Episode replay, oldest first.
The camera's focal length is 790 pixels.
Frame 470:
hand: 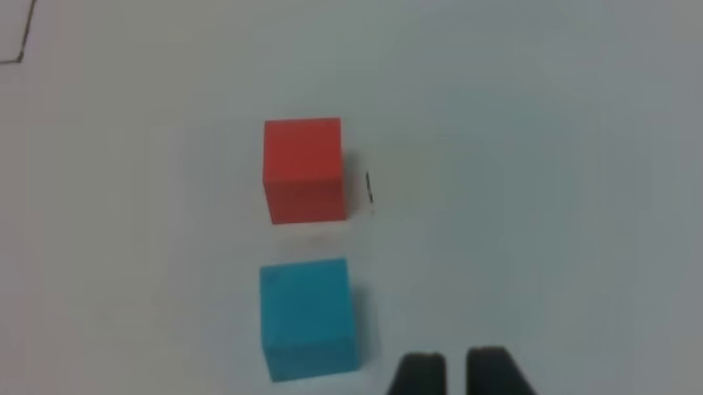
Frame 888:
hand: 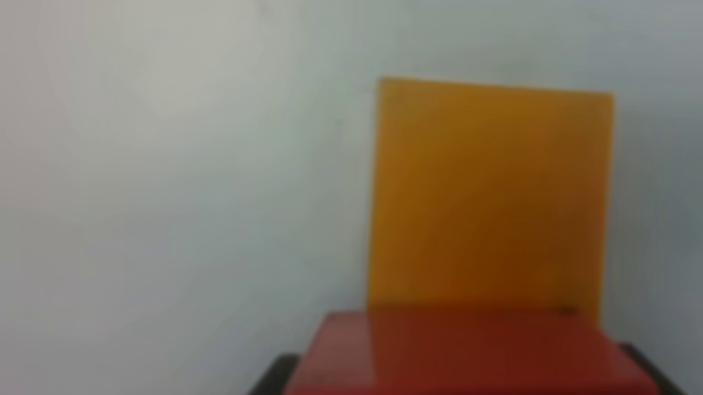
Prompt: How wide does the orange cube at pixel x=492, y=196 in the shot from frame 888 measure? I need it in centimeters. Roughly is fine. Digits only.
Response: 4

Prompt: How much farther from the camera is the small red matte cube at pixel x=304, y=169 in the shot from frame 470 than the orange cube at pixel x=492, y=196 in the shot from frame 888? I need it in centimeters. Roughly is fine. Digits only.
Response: 26

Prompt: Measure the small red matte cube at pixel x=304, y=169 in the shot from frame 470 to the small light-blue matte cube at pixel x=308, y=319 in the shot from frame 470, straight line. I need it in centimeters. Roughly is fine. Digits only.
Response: 8

